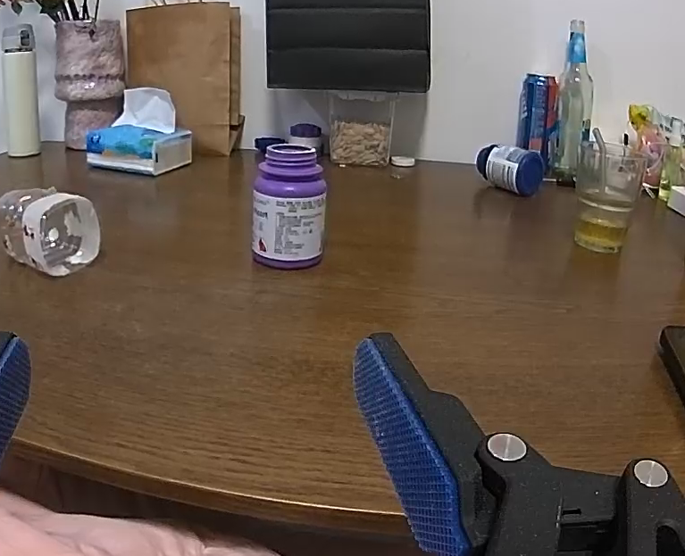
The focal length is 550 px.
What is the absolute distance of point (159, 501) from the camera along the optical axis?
287 mm

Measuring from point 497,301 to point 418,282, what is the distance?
0.071 meters

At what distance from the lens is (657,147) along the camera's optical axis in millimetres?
832

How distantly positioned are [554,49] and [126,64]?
0.780m

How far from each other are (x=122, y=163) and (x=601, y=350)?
668mm

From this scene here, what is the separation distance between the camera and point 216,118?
881mm

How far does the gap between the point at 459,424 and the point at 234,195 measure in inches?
24.08

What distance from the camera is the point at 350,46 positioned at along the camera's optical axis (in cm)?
77.1

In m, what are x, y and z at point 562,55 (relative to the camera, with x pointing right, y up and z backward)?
(0.413, 0.365, -0.869)

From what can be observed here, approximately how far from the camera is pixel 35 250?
0.389m

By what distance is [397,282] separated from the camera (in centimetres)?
46.3

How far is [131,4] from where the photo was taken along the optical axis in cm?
87.2

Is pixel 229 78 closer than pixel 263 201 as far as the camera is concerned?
No

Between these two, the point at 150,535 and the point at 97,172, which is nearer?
the point at 150,535

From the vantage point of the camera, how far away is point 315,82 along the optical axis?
0.801 metres

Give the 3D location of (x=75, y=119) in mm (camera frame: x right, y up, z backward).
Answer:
(-472, 281, -866)

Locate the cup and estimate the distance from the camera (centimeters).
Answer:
[48,230], 38.6 centimeters

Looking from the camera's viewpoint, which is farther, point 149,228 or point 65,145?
point 65,145
